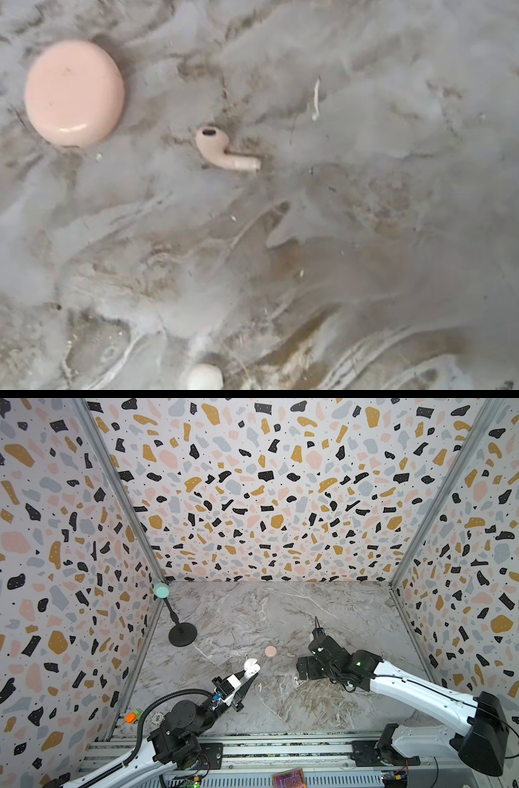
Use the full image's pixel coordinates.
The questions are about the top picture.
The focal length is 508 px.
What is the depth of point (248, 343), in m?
0.234
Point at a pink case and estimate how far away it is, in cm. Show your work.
Pixel: (75, 92)
Endpoints: (24, 93), (125, 93)
Apparent size = 125 - 24 = 101 px
Real size ≈ 5.0 cm
Distance from the camera = focal length * real size / apparent size = 508 * 5.0 / 101 = 25.1 cm
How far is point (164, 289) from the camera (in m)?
0.244
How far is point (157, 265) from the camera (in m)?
0.246
